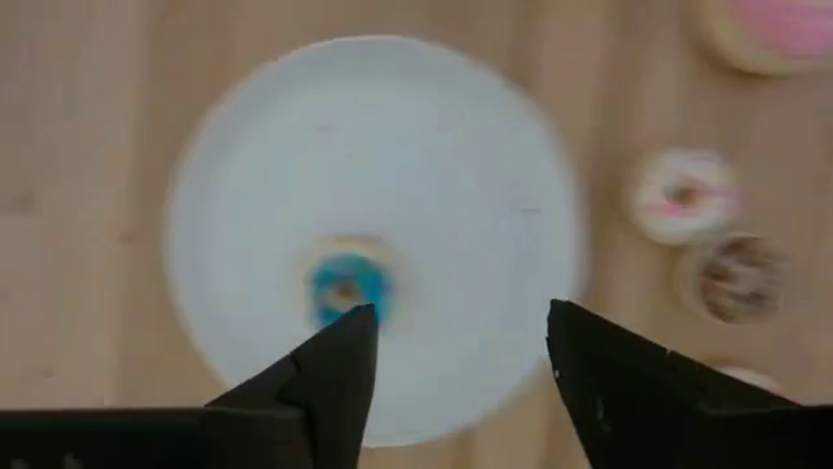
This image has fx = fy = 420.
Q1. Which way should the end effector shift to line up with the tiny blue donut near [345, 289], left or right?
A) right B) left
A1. B

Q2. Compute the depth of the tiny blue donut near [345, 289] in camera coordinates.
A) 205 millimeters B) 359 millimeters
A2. A

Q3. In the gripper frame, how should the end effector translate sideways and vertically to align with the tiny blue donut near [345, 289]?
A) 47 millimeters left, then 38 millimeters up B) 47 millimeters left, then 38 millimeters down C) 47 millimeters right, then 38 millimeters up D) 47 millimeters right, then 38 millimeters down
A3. B

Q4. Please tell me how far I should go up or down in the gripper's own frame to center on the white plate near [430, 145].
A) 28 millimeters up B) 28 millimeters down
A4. A

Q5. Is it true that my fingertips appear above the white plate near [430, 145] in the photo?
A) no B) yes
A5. A

